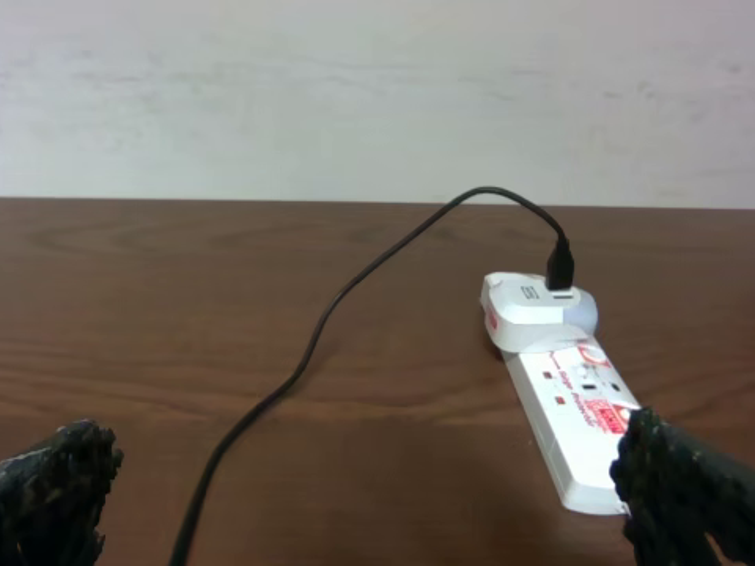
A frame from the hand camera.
Input: Question for the scene: gripper goes 50 centimetres ahead in its facing direction — is the white adapter at (540, 321) still beyond it? (yes/no)
Output: no
Input: From the wrist camera, does the white adapter at (540, 321) show up left or right of the gripper?
Output: right
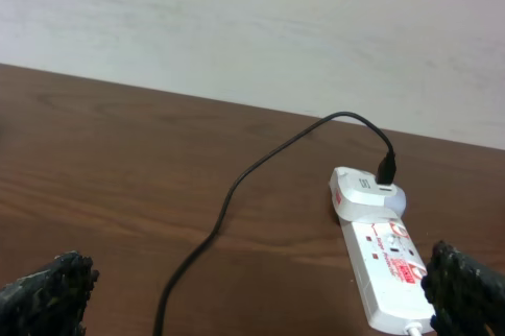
Input: From the wrist camera, does the white adapter at (369, 204) show up left or right of the gripper?
Output: right
